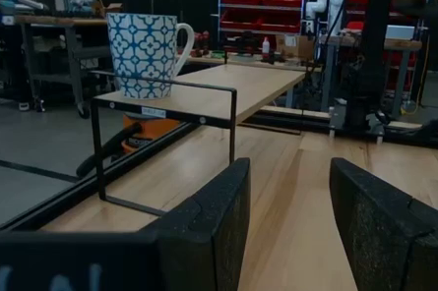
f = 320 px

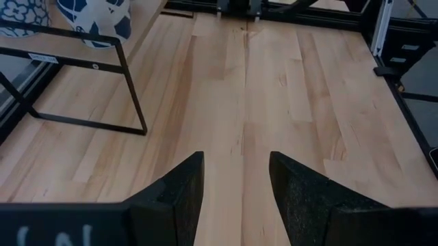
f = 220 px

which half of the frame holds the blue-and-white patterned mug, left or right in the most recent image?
left

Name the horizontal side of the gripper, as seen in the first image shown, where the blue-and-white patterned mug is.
left

